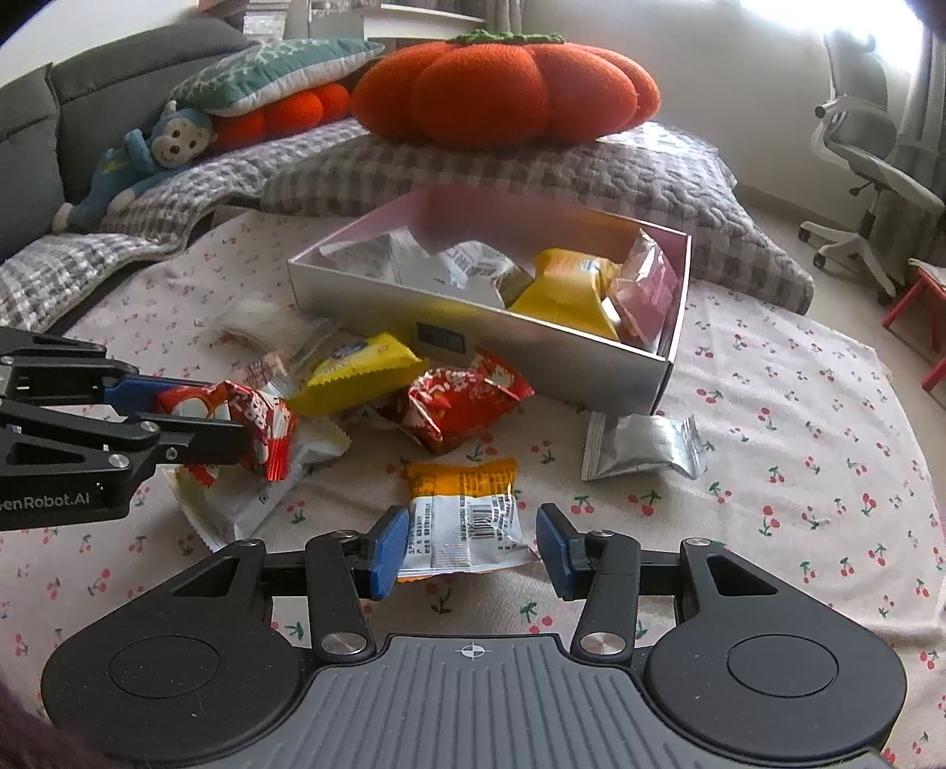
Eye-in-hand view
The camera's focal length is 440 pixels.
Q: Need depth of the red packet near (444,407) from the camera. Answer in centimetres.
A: Looks like 20.3 cm.
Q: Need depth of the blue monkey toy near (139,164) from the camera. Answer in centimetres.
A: Looks like 48.0 cm.
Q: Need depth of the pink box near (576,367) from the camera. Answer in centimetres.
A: Looks like 22.1 cm.
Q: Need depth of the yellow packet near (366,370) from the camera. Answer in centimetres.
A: Looks like 19.1 cm.
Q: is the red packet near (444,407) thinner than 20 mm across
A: nope
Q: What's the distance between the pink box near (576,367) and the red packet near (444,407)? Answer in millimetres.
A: Somewhere around 71 mm.
